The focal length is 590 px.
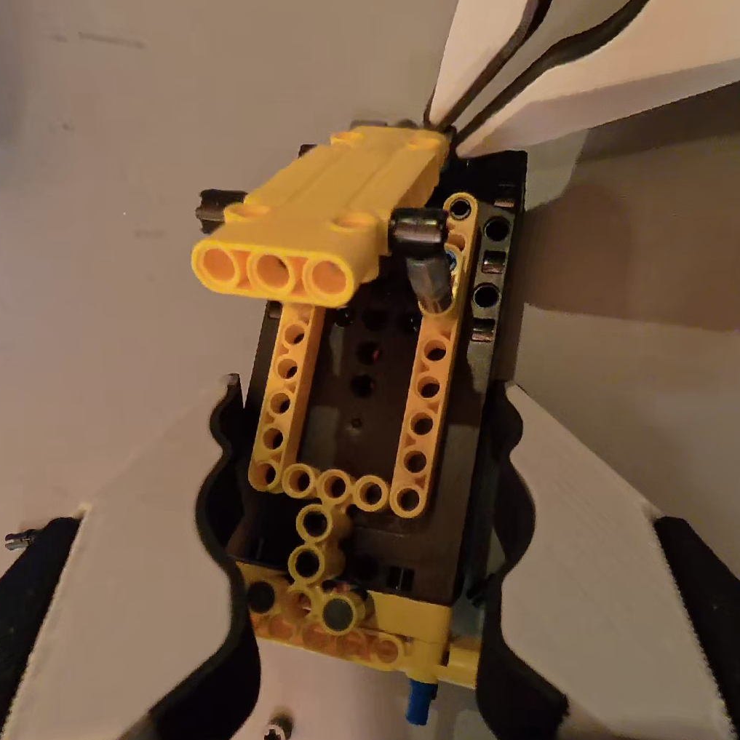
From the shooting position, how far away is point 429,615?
0.12 meters

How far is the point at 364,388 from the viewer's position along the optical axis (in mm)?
140

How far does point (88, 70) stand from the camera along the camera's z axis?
210 millimetres

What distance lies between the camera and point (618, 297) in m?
0.15

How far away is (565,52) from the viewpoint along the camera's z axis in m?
0.11

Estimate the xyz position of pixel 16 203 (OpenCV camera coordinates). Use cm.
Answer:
(-11.8, -5.3, 20.7)

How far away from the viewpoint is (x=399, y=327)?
0.445 feet

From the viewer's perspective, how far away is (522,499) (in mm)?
97

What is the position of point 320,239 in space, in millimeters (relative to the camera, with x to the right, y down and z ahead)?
(-6, -16, 82)

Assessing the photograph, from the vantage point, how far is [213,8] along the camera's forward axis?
0.20m

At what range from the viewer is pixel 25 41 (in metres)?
0.22
